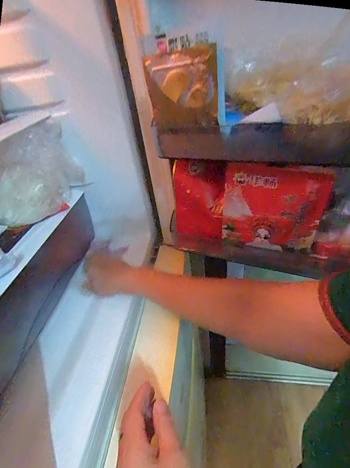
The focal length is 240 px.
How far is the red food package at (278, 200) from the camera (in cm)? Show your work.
Edges: (222, 202), (328, 202)
True size ≈ 14.4 cm
Size in the image = 328 - 222 = 106 px
Depth = focal length · true size / size in the image = 240 · 14.4 / 106 = 32.6 cm
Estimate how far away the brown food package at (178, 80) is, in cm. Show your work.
Edges: (184, 33), (184, 128)
True size ≈ 10.7 cm
Size in the image = 128 - 33 = 95 px
Depth = focal length · true size / size in the image = 240 · 10.7 / 95 = 27.0 cm
